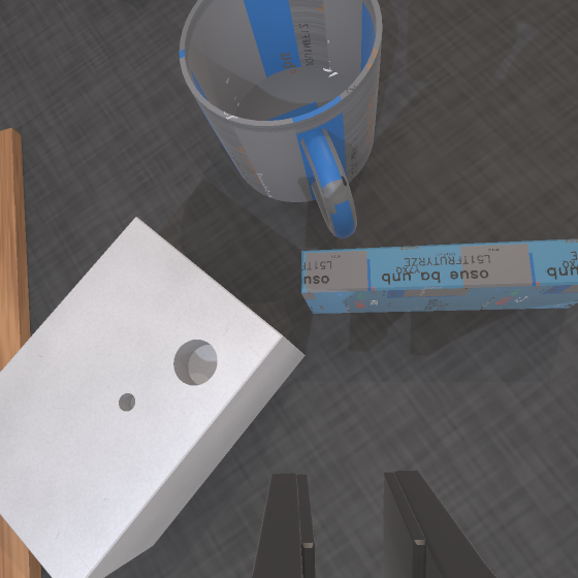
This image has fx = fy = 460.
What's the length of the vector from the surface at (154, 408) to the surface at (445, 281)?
roughly 10.1cm
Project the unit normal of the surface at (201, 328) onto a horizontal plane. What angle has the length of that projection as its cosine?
roughly 90 degrees
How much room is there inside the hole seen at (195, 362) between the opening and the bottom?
roughly 1.2cm
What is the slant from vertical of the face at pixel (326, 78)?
roughly 90 degrees
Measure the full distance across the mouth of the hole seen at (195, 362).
roughly 1.4cm
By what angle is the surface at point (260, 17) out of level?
roughly 89 degrees
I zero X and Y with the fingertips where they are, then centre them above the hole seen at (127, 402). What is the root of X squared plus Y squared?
roughly 7.2cm
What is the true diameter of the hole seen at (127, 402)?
roughly 0.6cm
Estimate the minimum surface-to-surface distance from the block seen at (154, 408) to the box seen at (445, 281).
roughly 1.6cm
